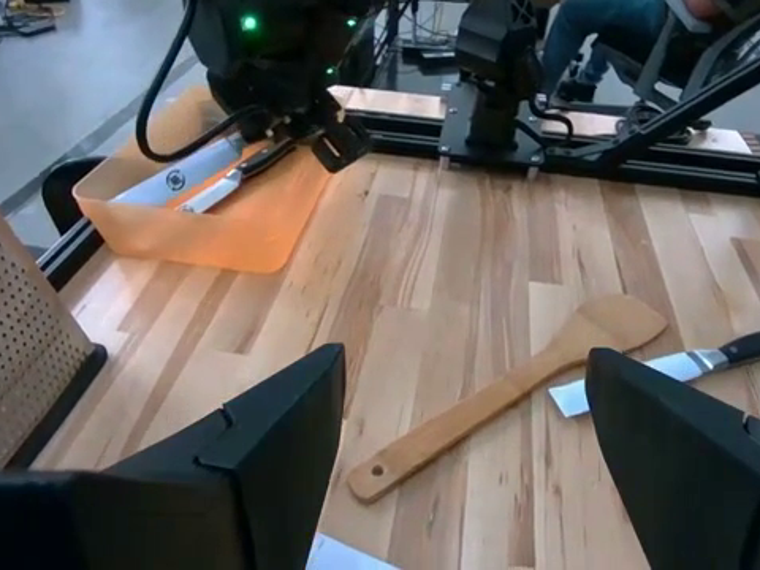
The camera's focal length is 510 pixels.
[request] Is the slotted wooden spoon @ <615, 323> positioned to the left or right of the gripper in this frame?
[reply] right
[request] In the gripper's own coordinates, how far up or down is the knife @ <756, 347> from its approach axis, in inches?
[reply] 5.4 in down
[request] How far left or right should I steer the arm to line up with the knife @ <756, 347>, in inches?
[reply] 10.6 in right
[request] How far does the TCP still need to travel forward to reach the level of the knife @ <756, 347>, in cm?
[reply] 29.2 cm
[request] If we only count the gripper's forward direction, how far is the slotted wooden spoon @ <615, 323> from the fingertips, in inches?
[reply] 12.7 in
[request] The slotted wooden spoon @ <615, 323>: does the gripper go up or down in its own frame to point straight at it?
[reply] down
